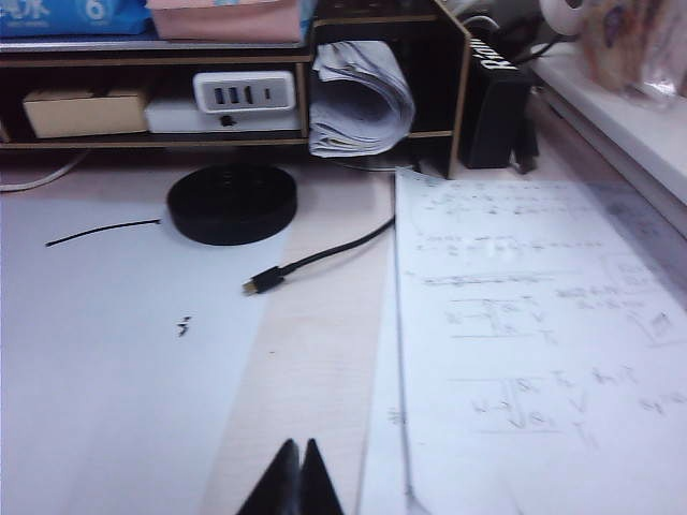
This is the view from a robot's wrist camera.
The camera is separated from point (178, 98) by 0.41 metres.
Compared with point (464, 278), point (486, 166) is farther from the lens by 0.12 metres.
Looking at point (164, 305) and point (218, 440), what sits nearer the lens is point (218, 440).
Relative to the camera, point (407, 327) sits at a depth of 0.29 metres.
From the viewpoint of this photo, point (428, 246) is 0.35 metres away.
